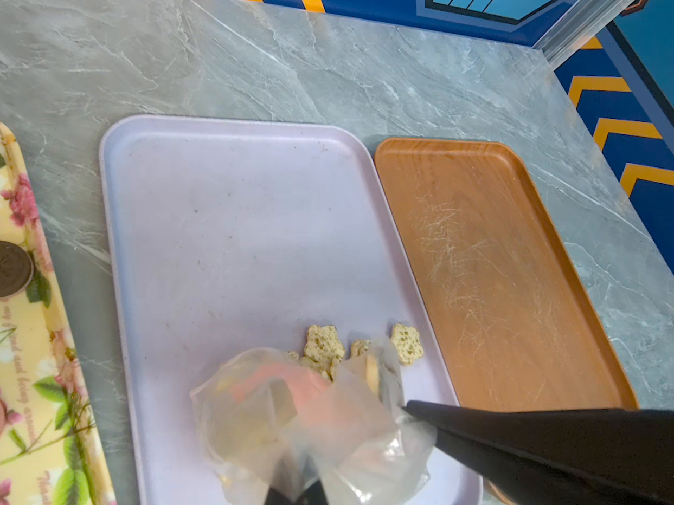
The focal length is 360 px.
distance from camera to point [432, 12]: 53.4cm
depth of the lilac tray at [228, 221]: 26.1cm
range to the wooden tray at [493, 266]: 38.1cm
